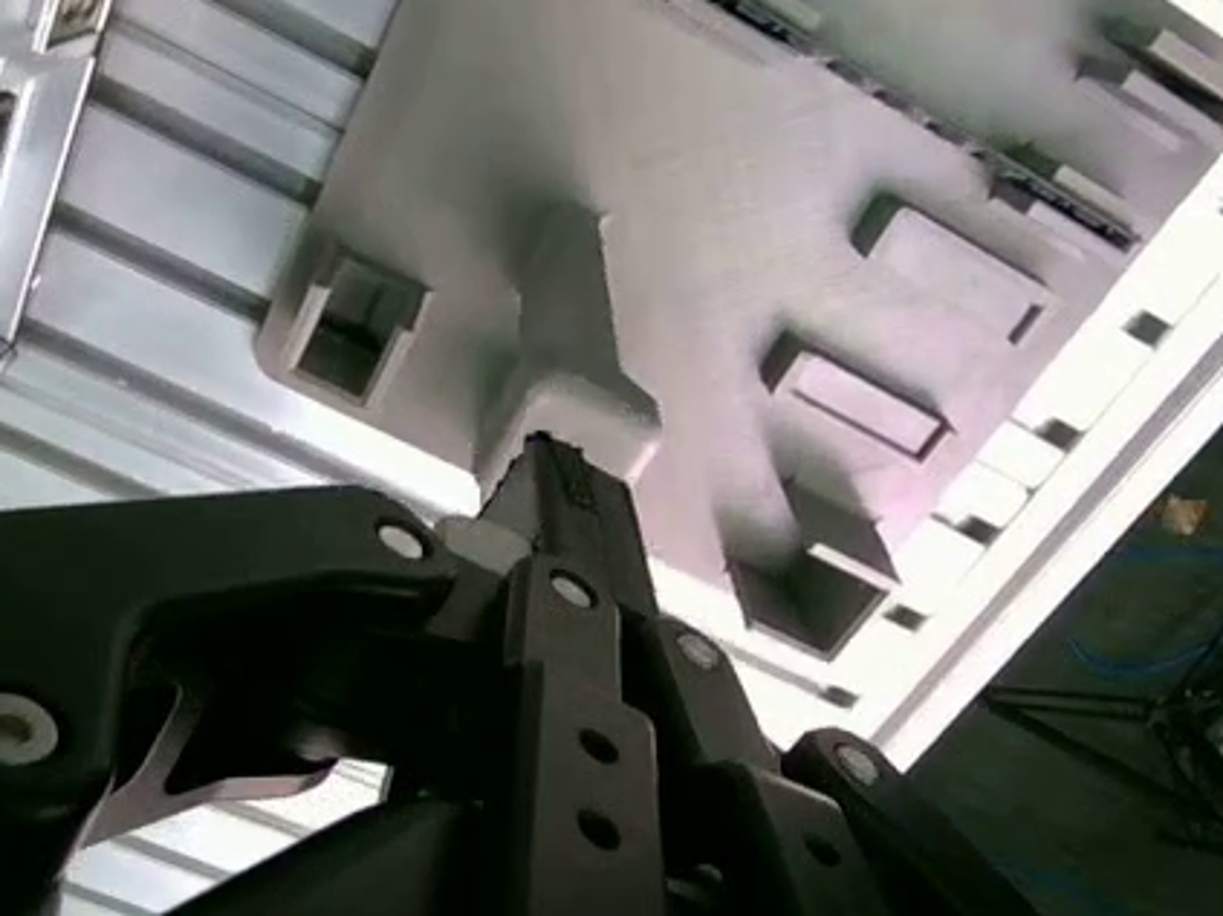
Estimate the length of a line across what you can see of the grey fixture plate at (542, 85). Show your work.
Physical span ≈ 21.6 cm
Opposite edges: (394, 21), (1065, 340)
Span in pixels = sqrt((1065 - 394)^2 + (340 - 21)^2) = 743 px
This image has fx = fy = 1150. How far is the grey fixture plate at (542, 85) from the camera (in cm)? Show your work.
Distance from the camera = focal length * physical span / span in pixels = 1150 * 21.6 / 743 = 33.4 cm
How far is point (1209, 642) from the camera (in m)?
1.34
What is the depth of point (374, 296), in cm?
33.5
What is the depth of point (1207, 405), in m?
0.35
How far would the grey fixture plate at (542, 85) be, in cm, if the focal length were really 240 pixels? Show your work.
Distance from the camera = focal length * physical span / span in pixels = 240 * 21.6 / 743 = 7.0 cm
